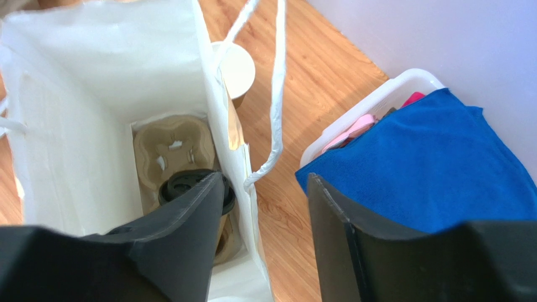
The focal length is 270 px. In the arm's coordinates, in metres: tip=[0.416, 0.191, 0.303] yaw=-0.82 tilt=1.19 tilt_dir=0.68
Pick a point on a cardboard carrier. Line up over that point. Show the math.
Cardboard carrier: at (170, 148)
Going straight down, the gripper lands at: (233, 214)
Gap right in the picture: about -0.102 m
Gap up in the picture: about 0.100 m
Picture right, in the arm's axes = (cos(yaw), sin(yaw)) = (cos(-0.82), sin(-0.82)) = (0.682, -0.731)
Picture up, in the arm's axes = (-sin(yaw), cos(yaw)) = (0.731, 0.682)
Move = gap right * picture right + gap up * picture up = -0.102 * (0.682, -0.731) + 0.100 * (0.731, 0.682) = (0.004, 0.143) m
Goal = tip + move = (0.416, 0.191) + (0.004, 0.143) = (0.420, 0.334) m
Length of the move = sqrt(0.004^2 + 0.143^2) = 0.143 m
Lined up to begin with (within 0.02 m)? 0.143 >= 0.02, so no
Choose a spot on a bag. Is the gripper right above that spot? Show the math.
Bag: at (95, 100)
Going straight down, the gripper lands at: (233, 214)
Gap right in the picture: about -0.152 m
Gap up in the picture: about 0.099 m
Picture right, in the arm's axes = (cos(yaw), sin(yaw)) = (cos(-0.82), sin(-0.82)) = (0.682, -0.731)
Picture up, in the arm's axes = (-sin(yaw), cos(yaw)) = (0.731, 0.682)
Move = gap right * picture right + gap up * picture up = -0.152 * (0.682, -0.731) + 0.099 * (0.731, 0.682) = (-0.031, 0.179) m
Goal = tip + move = (0.416, 0.191) + (-0.031, 0.179) = (0.385, 0.370) m
Length of the move = sqrt((-0.031)^2 + 0.179^2) = 0.182 m
Lined up (within 0.02 m)? 0.182 >= 0.02, so no
